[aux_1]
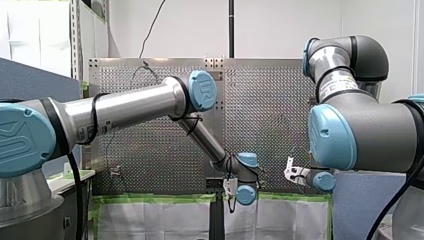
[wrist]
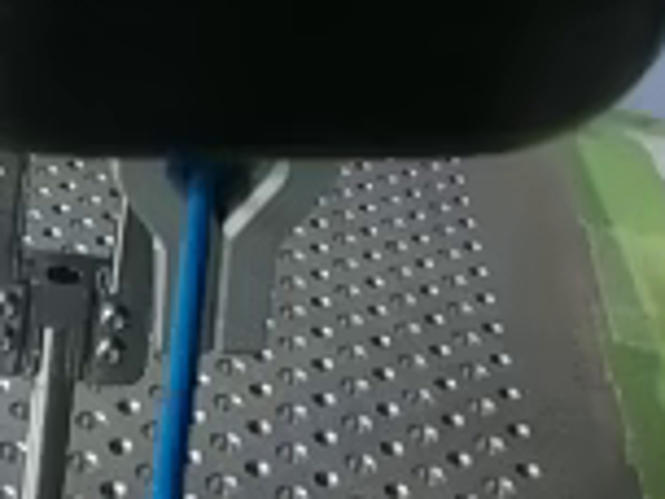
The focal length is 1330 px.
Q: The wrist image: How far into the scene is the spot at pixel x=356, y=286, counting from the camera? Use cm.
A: roughly 48.7 cm
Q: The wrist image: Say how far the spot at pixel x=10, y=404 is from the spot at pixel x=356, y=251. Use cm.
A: roughly 16.9 cm
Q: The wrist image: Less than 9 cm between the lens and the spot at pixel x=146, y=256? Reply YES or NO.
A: NO
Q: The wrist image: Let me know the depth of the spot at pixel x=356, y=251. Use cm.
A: roughly 51.2 cm
